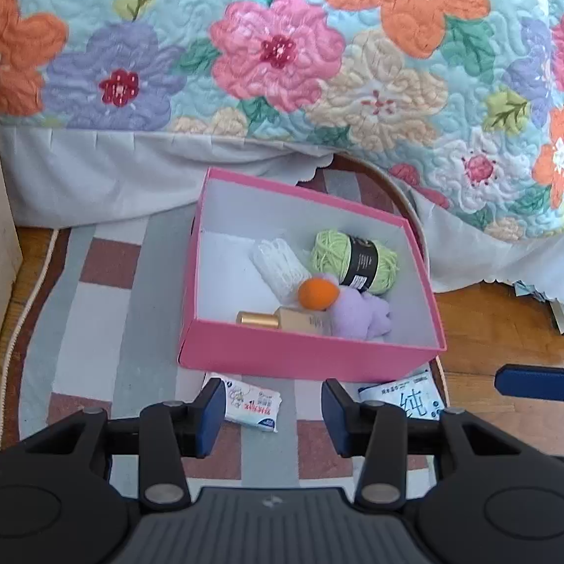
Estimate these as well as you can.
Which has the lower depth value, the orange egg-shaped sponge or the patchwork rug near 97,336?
patchwork rug
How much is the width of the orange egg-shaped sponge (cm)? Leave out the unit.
5.2
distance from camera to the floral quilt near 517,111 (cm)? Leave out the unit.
31.5
